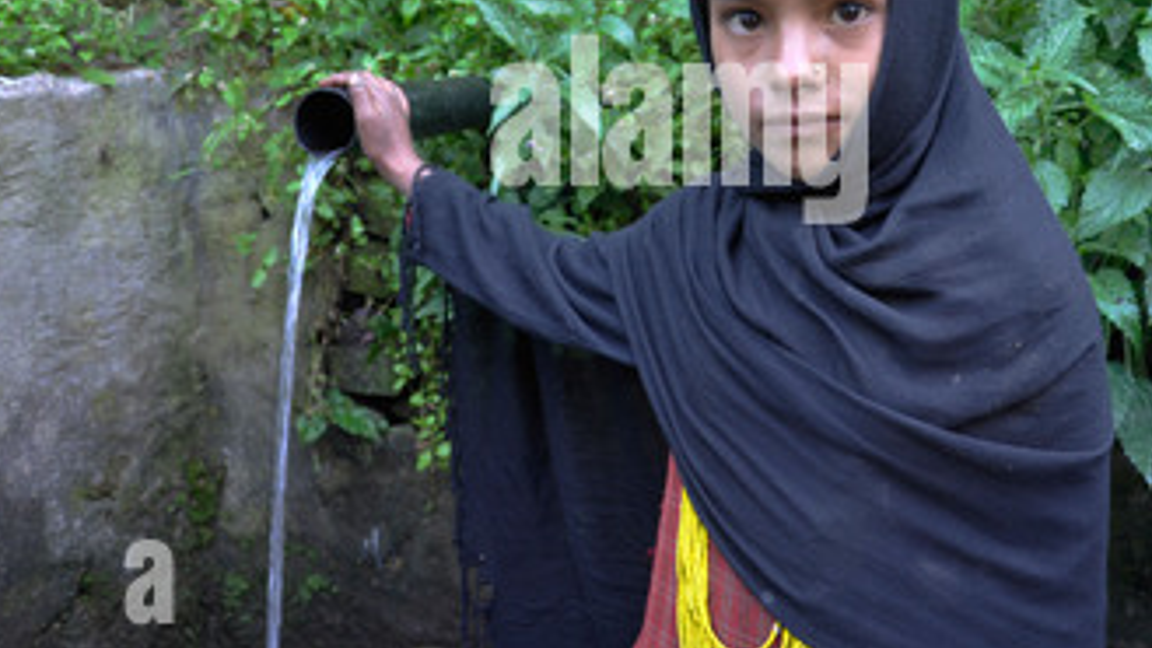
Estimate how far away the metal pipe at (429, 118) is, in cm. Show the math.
Endpoints: (292, 123), (492, 108)
Physical size ≈ 29.0 cm
Size in pixels = sqrt((492 - 292)^2 + (123 - 108)^2) = 201 px
Focal length ≈ 1440 px
Distance = focal length * physical size / size in pixels = 1440 * 29.0 / 201 = 207.8 cm
